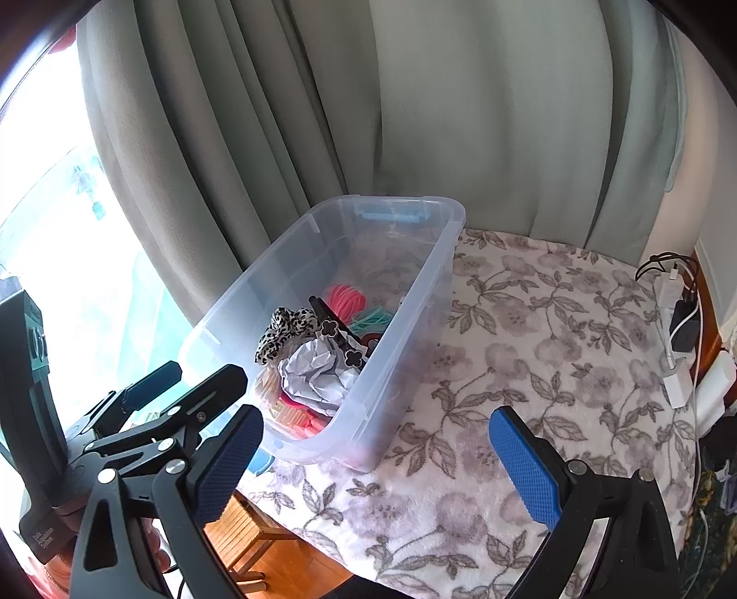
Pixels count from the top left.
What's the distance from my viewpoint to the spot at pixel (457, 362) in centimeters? 34.4
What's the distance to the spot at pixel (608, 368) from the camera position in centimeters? 27.0
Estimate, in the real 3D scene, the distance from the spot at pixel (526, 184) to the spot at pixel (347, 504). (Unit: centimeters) 52.1
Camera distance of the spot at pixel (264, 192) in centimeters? 38.6
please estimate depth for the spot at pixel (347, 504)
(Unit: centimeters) 26.2
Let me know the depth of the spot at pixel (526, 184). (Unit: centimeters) 37.3
